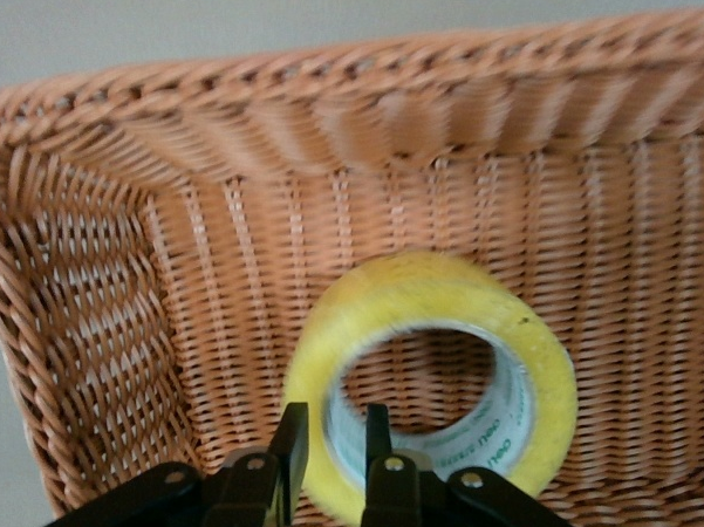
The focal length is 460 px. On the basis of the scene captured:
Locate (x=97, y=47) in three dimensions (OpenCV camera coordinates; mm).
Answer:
(-111, -95, 203)

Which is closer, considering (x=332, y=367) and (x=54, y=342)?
(x=332, y=367)

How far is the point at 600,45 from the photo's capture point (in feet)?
0.461

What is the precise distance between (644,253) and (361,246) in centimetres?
13.2

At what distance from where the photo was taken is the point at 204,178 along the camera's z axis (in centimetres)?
20.7

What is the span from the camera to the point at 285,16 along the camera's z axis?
7.71 inches

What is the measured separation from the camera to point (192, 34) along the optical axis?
0.655 feet

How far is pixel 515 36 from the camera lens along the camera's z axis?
5.56 inches

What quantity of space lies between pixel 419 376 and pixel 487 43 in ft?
0.494

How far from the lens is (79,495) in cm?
18.6

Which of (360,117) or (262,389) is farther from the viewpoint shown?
(262,389)

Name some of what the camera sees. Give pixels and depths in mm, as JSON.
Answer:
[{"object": "tape", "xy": [455, 300], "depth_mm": 148}, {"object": "basket floor", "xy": [220, 282], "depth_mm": 222}]

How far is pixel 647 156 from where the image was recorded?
0.643ft

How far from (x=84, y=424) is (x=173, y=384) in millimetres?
47

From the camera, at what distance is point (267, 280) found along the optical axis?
22.1 centimetres

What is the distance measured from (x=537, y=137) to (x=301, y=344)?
0.424 feet

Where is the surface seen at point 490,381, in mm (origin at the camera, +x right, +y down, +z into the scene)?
(67, 57, 217)

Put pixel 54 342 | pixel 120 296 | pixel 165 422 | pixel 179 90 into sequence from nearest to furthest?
1. pixel 179 90
2. pixel 54 342
3. pixel 120 296
4. pixel 165 422
